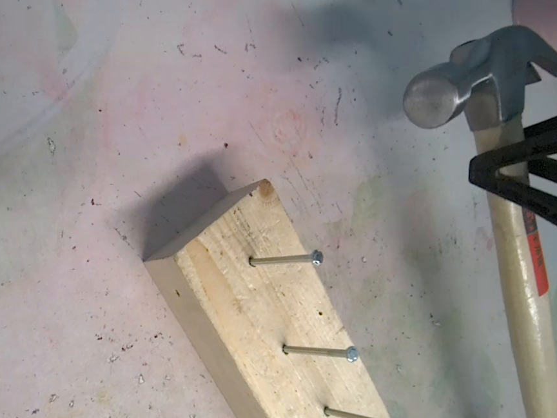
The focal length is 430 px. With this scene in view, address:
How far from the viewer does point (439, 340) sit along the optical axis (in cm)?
42.0

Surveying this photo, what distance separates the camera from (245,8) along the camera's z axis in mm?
326

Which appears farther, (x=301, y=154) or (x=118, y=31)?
(x=301, y=154)

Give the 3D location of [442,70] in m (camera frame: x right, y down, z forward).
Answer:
(0.082, -0.067, 0.288)

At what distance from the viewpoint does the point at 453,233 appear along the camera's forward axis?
45.2cm

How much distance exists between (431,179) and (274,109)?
17.6 centimetres

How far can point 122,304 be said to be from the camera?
0.232 metres

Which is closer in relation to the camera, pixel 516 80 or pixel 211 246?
pixel 211 246

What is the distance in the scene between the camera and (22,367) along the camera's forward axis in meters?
0.190

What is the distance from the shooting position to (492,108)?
11.58 inches

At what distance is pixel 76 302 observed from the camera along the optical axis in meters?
0.214

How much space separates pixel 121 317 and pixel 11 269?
0.218 ft

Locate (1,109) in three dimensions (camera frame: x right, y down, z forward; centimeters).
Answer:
(-14.3, -5.0, 20.5)

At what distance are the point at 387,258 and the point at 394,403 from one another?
0.108m

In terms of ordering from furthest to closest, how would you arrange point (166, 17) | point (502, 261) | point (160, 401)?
point (502, 261) → point (166, 17) → point (160, 401)

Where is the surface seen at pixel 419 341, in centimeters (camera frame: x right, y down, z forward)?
(11.1, 10.7, 40.2)

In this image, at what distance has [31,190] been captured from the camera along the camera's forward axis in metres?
0.208

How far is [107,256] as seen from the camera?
0.231 m

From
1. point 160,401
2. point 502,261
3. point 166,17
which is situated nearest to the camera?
point 160,401

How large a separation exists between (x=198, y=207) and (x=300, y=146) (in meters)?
0.099

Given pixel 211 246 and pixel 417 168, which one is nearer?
pixel 211 246

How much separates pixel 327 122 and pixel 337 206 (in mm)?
59

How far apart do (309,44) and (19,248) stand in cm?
25.5
